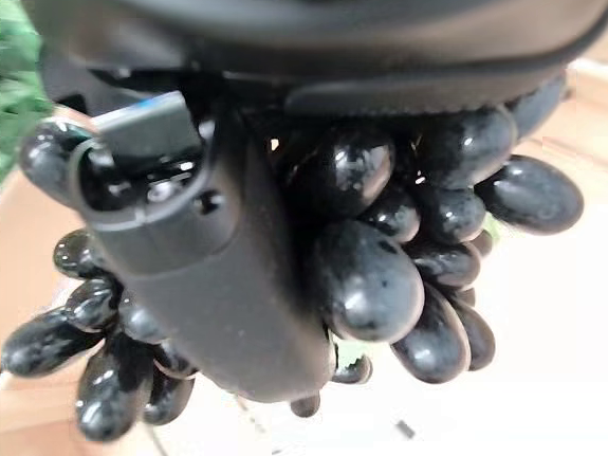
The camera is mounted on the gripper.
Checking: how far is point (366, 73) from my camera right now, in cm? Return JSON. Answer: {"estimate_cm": 5.0}
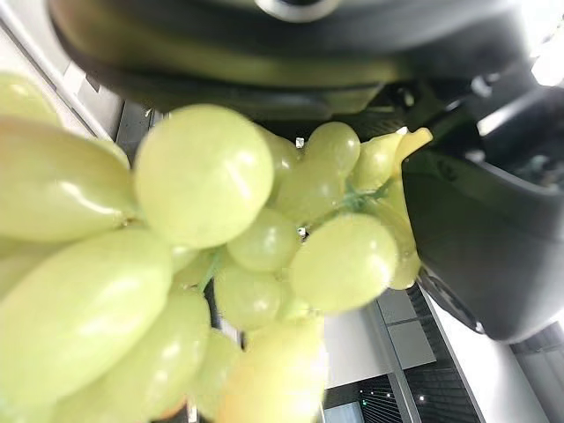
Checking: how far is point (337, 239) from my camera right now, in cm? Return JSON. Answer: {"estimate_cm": 6.5}
